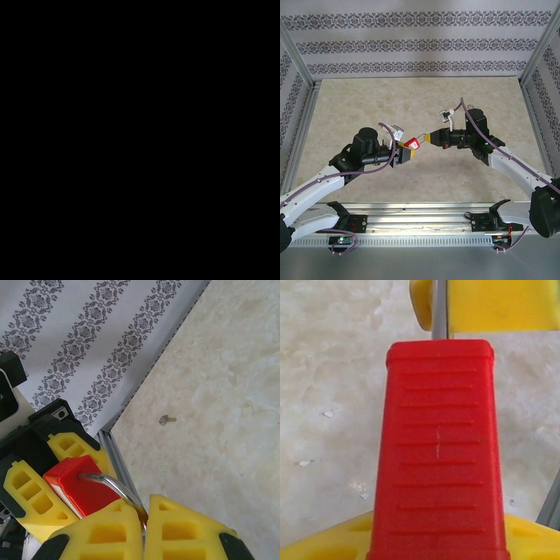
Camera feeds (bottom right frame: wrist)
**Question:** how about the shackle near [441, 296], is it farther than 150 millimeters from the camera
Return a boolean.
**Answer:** False

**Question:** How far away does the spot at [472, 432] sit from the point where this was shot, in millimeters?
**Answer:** Approx. 64 millimeters.

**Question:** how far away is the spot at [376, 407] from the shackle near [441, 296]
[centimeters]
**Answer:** Approx. 28.0 centimeters.

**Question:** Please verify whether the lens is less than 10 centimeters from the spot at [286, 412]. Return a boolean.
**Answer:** False

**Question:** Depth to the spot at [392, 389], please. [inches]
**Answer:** Approx. 2.7 inches.

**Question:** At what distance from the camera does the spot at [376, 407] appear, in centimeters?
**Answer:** Approx. 37.5 centimeters.

